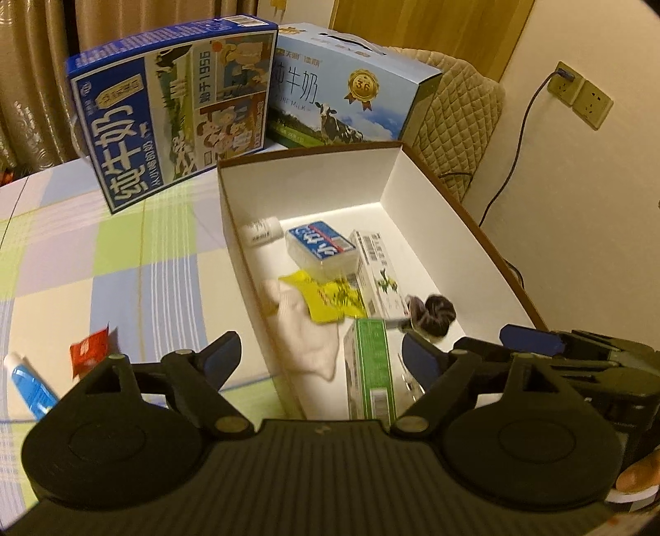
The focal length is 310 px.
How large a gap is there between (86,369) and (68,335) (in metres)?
0.06

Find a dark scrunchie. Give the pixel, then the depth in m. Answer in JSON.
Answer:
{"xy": [433, 315], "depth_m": 0.329}

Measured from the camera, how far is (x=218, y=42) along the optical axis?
11.53 inches

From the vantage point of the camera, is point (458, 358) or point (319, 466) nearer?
point (319, 466)

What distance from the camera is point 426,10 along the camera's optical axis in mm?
424

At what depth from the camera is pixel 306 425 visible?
6.0cm

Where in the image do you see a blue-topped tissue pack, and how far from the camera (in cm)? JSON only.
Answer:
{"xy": [321, 247], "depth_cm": 33.3}

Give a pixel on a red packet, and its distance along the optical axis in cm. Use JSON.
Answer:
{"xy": [88, 350], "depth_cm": 23.8}

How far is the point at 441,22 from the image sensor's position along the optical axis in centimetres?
44.9

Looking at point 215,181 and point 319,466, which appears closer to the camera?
point 319,466

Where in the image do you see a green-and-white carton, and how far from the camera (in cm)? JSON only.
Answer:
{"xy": [369, 370], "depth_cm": 25.9}

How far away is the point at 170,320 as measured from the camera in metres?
0.31

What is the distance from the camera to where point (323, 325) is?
1.004 feet

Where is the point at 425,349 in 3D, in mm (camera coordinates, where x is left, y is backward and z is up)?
(-43, -119, -36)

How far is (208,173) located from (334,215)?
206mm

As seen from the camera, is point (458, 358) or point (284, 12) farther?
point (284, 12)

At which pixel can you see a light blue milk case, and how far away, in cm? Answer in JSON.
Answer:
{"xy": [346, 107], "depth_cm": 40.1}

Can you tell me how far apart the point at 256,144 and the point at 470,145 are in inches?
21.07

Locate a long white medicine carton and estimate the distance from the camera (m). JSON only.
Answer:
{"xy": [378, 272], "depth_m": 0.353}

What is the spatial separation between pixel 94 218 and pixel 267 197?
26.5 centimetres

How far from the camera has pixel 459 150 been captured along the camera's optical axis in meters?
0.69

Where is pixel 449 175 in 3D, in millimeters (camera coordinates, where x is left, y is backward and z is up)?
(-327, -728, 222)

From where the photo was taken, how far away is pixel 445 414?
0.06 meters
